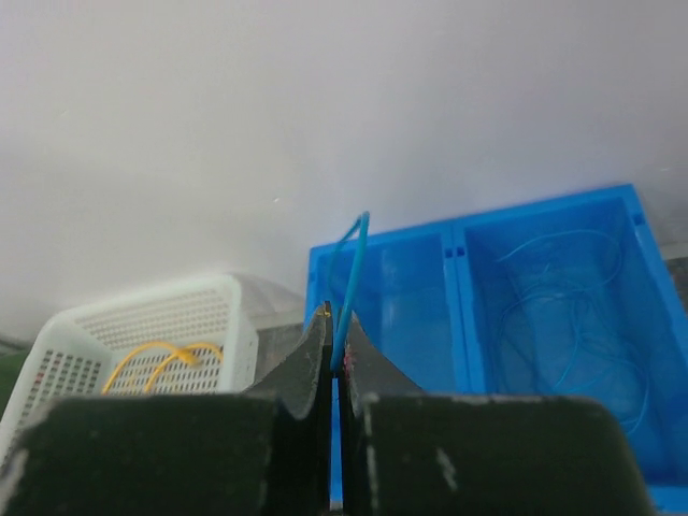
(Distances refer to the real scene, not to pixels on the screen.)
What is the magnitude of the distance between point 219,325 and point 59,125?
317 mm

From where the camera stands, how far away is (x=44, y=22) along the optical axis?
9.96 inches

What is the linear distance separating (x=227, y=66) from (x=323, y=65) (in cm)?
6.3

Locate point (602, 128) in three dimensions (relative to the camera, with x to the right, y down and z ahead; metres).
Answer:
(0.195, -0.098, 0.312)

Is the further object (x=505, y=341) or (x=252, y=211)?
(x=505, y=341)

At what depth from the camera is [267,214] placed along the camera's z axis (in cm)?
40.9

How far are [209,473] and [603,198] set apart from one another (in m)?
0.40

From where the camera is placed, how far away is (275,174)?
14.25 inches

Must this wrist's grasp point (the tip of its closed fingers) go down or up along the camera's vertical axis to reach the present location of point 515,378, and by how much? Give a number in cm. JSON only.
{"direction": "down", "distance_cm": 9.8}

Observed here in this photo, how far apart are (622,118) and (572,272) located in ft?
0.60

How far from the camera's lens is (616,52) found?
26.2cm

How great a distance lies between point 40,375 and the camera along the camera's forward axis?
56.9 cm

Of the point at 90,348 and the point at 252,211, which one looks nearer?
the point at 252,211

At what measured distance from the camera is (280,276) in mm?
512

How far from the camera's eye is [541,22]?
24.7cm

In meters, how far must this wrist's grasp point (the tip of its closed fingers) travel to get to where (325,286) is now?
0.29

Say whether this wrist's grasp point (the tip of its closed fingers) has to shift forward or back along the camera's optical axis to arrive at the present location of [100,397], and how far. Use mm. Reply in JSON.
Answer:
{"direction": "back", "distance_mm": 115}

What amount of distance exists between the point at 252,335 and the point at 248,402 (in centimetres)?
51.4

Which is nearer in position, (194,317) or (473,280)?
(473,280)

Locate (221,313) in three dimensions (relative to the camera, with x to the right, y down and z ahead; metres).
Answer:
(-0.156, 0.071, 0.545)

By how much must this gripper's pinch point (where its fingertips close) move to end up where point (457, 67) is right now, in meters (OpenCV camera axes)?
(0.077, -0.146, 0.124)

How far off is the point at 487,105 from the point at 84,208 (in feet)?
1.23

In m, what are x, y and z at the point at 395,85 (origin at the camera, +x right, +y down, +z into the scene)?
(0.036, -0.118, 0.286)

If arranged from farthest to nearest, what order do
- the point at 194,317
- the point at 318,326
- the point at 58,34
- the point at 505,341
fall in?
the point at 194,317 > the point at 505,341 > the point at 58,34 > the point at 318,326

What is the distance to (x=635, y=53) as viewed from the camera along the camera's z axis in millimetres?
262

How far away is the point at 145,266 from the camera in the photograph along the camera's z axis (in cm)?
49.4

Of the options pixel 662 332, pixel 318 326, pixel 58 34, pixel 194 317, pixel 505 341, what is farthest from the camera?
pixel 194 317
